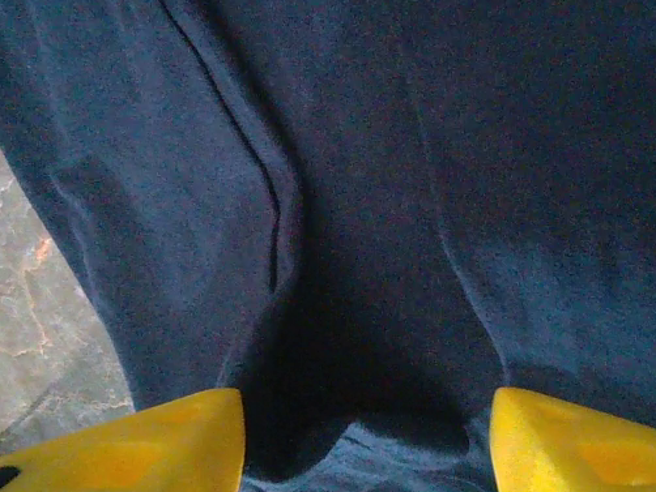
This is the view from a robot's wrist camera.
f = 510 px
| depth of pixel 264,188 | 136mm |
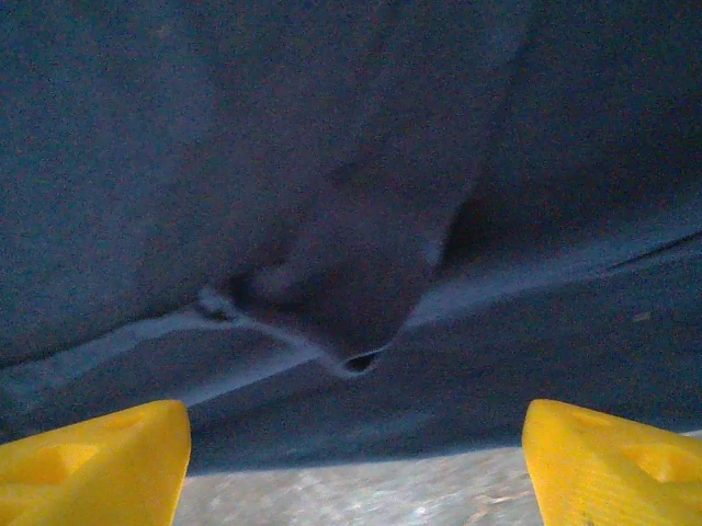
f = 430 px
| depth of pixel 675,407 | 159mm |
